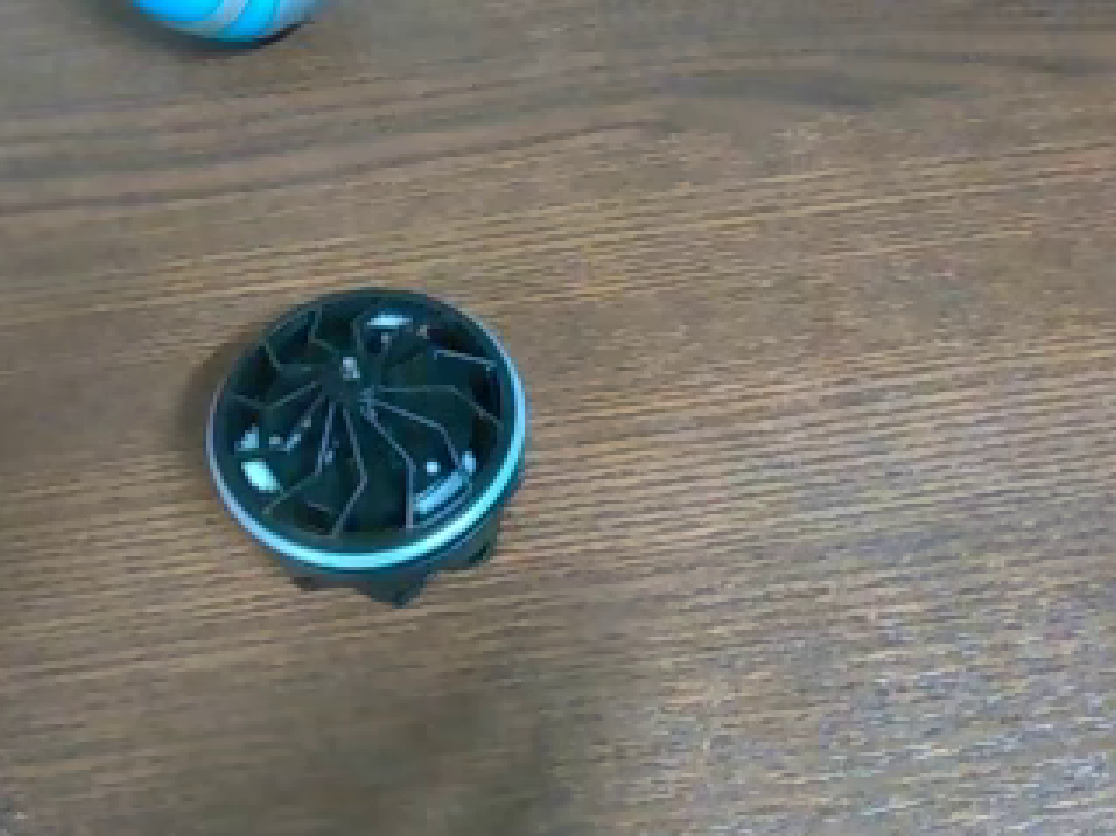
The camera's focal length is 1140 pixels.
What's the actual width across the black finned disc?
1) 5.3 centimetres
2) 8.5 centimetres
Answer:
1)
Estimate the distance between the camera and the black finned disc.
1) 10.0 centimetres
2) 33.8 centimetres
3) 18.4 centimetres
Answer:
3)
